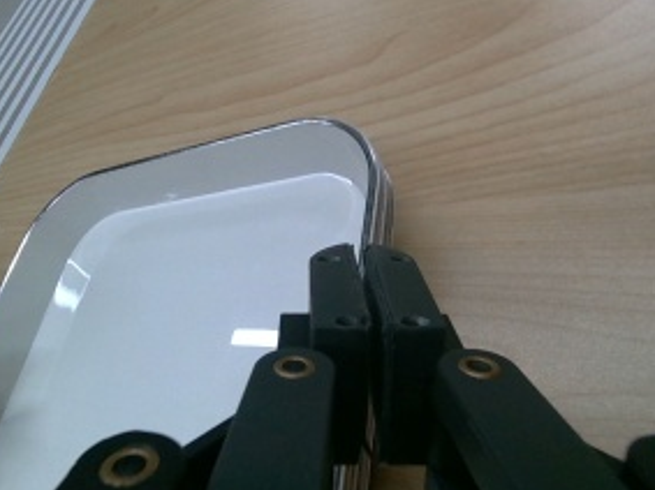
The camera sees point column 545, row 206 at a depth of 14.0 centimetres.
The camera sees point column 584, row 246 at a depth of 13.0 centimetres.
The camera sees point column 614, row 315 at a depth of 11.9 centimetres.
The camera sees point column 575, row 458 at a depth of 5.3 centimetres.
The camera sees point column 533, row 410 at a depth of 6.1 centimetres.
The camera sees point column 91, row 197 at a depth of 20.5 centimetres.
